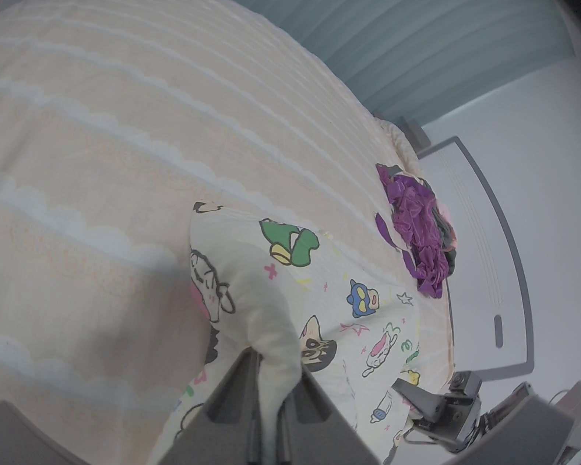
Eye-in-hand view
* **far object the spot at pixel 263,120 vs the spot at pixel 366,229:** the spot at pixel 366,229
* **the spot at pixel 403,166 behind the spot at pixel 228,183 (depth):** 79.2 cm
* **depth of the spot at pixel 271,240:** 12.4 cm
